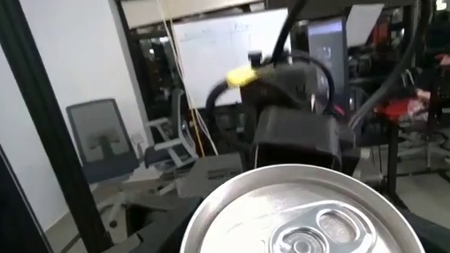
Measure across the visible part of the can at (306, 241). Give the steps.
Actual span ≈ 6.6 cm
Edge pixels: (183, 241), (418, 241)
Span in the image = 418 - 183 = 235 px
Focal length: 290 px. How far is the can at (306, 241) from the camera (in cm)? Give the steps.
Distance from the camera = focal length * actual span / span in the image = 290 * 6.6 / 235 = 8.1 cm
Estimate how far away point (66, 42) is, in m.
2.849
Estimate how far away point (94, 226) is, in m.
0.551
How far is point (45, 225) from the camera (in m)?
2.785
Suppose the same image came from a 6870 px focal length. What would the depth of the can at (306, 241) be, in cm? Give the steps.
Distance from the camera = focal length * actual span / span in the image = 6870 * 6.6 / 235 = 192.9 cm
